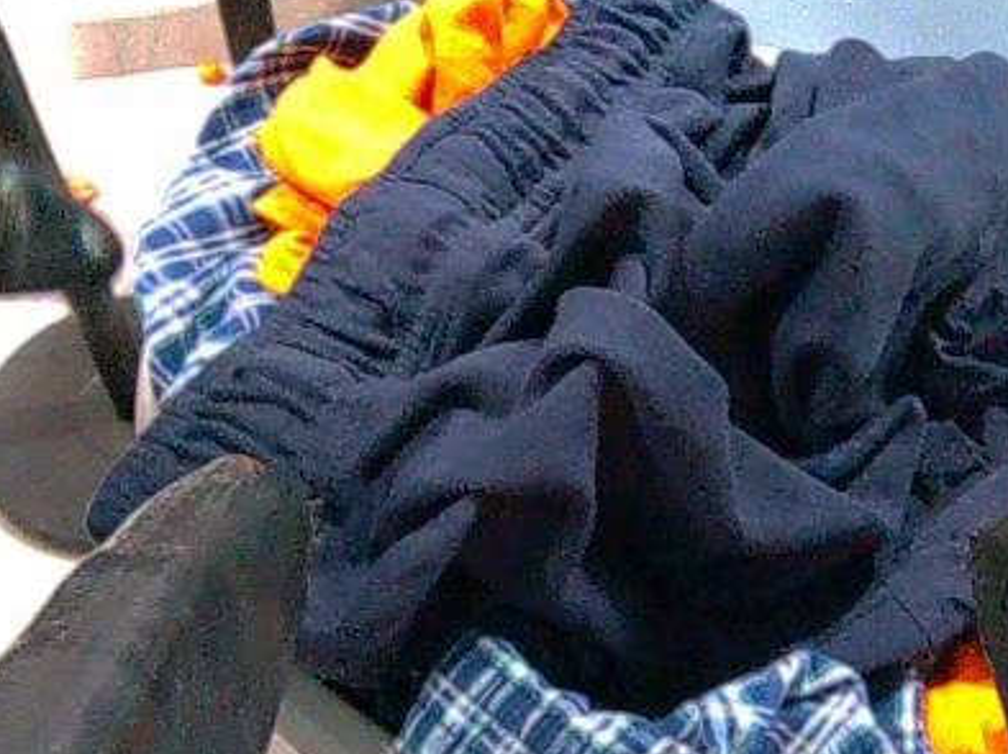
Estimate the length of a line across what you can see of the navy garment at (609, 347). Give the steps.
Physical size ≈ 20.3 cm
Edges: (396, 162), (946, 639)
Apparent size = √((946 - 396)² + (639 - 162)²) = 728 px
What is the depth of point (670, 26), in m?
0.35
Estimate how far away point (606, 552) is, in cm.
25.8
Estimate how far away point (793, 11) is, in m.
0.45
